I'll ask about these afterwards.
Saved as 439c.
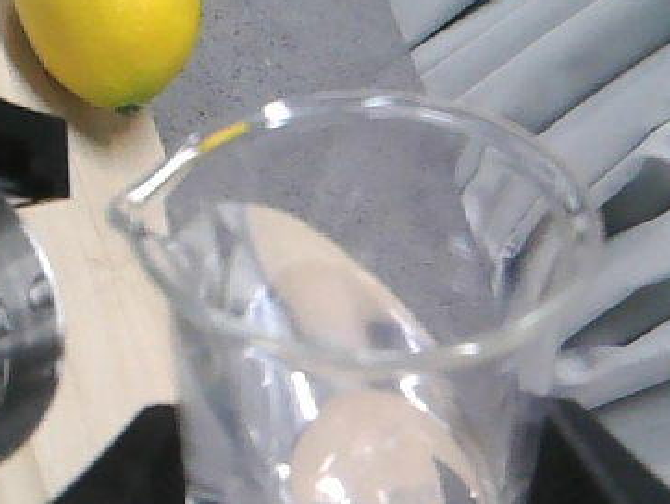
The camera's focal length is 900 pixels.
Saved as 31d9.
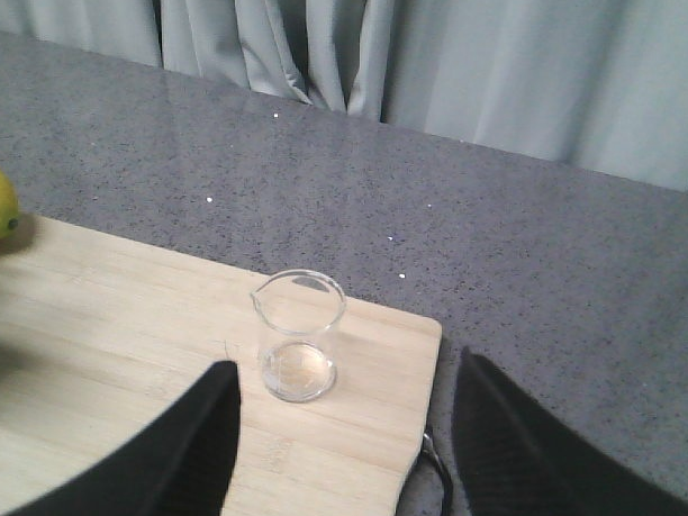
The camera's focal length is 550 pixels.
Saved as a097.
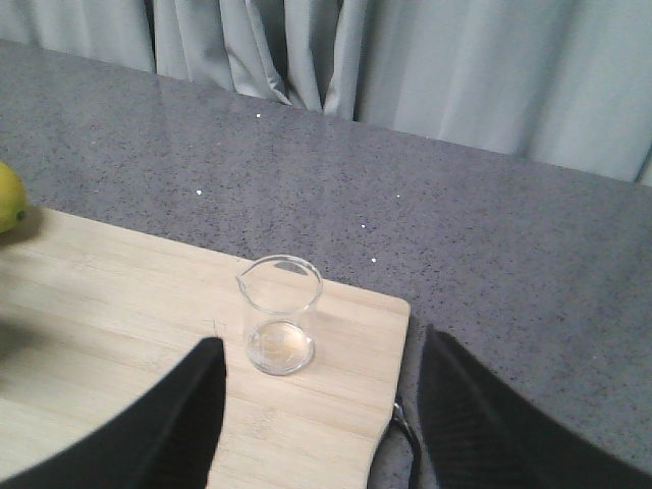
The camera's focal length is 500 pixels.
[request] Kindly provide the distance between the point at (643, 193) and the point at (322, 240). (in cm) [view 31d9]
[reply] 35.2 cm
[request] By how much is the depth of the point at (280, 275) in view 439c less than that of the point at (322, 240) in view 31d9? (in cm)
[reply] 34.4 cm
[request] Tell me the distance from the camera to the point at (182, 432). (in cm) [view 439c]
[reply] 10.7 cm
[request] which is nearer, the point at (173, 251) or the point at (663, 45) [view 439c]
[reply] the point at (173, 251)
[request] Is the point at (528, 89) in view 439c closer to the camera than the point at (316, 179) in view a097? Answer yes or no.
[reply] no
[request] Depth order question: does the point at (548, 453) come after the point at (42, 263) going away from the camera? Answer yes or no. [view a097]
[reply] no
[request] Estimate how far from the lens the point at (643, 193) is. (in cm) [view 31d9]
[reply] 57.0 cm
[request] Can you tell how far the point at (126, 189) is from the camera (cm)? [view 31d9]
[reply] 48.8 cm
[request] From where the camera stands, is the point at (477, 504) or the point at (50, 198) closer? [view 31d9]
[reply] the point at (477, 504)
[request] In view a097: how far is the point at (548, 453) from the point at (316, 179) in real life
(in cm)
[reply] 47.0 cm
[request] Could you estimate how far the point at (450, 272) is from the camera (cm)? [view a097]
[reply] 43.1 cm
